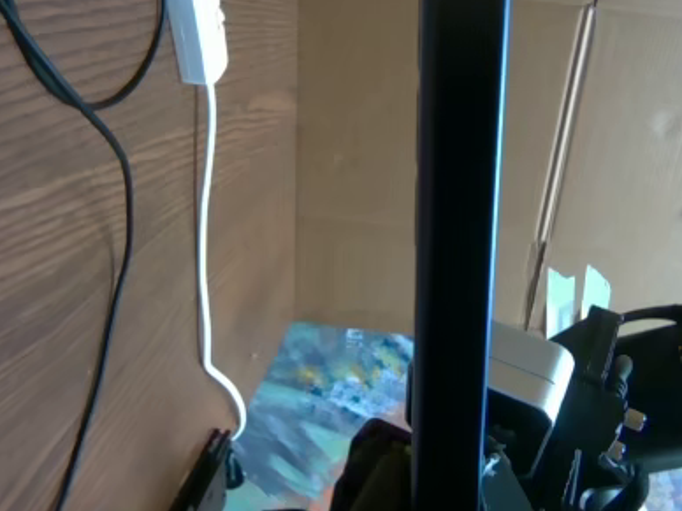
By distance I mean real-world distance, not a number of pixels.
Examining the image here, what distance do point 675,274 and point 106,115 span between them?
3.143ft

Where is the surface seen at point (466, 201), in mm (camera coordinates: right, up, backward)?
(14, 6, -63)

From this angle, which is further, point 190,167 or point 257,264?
point 257,264

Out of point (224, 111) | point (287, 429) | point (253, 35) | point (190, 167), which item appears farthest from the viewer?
point (287, 429)

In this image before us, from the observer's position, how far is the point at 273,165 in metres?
0.86

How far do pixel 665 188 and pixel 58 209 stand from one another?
2.987 feet

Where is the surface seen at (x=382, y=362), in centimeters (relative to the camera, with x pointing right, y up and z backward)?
(8.3, -21.2, -112.3)

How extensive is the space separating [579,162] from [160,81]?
0.70 m

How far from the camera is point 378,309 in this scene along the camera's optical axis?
3.530 ft

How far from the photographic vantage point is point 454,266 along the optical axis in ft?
0.21

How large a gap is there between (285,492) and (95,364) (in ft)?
3.06

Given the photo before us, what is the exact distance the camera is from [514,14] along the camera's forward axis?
86.9 centimetres

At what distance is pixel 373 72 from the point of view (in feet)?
3.05

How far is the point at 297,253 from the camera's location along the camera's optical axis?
3.485 feet

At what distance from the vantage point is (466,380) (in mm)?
66

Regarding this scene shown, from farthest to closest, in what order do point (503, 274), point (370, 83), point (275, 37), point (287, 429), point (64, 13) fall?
point (287, 429)
point (503, 274)
point (370, 83)
point (275, 37)
point (64, 13)

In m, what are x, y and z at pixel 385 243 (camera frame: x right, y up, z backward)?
(0.082, 0.021, -1.026)

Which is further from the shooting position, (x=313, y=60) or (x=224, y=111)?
(x=313, y=60)

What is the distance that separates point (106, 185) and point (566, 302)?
84.5 centimetres

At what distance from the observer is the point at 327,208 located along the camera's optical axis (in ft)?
3.35

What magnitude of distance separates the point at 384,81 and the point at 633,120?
1.357 feet

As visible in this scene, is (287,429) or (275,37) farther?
(287,429)

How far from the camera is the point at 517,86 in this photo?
2.958 ft
